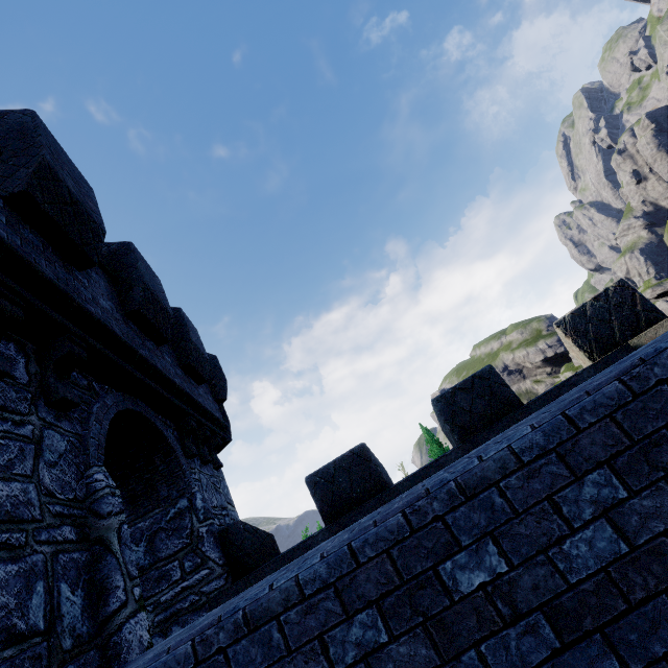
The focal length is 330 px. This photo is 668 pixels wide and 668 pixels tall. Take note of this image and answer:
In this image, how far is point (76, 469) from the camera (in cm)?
374

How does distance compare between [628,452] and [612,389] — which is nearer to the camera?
[628,452]

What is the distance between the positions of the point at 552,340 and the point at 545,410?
8112 cm

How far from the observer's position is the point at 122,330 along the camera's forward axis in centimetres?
564

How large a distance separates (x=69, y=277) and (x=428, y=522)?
5304 millimetres

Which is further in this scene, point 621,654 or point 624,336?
point 624,336

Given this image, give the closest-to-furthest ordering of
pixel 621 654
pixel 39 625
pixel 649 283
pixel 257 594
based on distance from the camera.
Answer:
pixel 621 654, pixel 257 594, pixel 39 625, pixel 649 283

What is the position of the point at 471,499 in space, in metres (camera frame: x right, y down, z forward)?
(0.80, 0.97, 1.95)

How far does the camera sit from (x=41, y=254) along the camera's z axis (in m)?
4.13

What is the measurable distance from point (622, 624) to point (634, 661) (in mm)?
139

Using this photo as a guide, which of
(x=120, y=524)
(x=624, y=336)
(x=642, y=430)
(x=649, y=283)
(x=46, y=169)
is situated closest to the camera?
(x=642, y=430)

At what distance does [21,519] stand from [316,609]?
8.74 ft

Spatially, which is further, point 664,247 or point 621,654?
point 664,247

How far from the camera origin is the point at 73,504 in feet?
11.3

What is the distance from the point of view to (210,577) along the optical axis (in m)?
5.92

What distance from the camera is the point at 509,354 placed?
79.0 meters

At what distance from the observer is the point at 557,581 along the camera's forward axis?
1.74 m

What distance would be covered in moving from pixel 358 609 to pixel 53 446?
140 inches

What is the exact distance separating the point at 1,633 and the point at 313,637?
2192 millimetres

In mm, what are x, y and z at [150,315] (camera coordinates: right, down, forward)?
(-3586, -358, 6539)

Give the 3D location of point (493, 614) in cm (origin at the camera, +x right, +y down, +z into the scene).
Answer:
(84, 147, 176)

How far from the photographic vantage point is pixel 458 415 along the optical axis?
6.17 meters

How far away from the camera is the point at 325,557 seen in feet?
6.71
